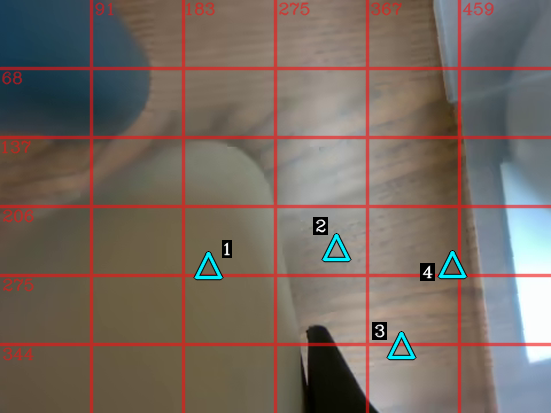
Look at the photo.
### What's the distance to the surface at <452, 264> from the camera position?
Approx. 9 inches.

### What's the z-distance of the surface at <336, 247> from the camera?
Approx. 9 inches.

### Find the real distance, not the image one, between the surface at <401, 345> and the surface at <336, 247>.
Approx. 3 inches.

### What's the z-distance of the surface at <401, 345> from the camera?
Approx. 9 inches.

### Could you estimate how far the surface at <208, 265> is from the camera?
Approx. 8 inches.

